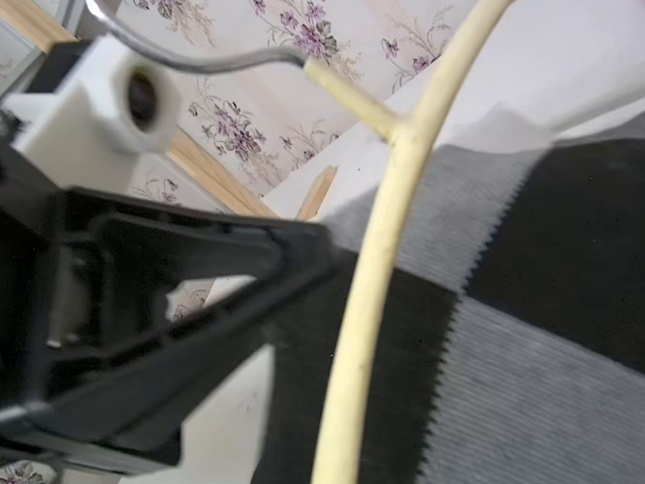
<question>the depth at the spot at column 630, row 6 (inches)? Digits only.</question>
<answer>14.8</answer>
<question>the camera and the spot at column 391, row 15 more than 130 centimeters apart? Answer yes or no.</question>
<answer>No.</answer>
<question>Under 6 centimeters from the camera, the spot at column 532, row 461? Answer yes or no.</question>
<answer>No.</answer>
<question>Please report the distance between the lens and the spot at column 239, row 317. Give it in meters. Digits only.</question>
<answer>0.124</answer>
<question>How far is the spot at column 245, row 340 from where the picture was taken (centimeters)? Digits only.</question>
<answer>12.8</answer>
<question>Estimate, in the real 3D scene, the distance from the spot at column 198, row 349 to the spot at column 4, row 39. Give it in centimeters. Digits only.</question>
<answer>85.3</answer>
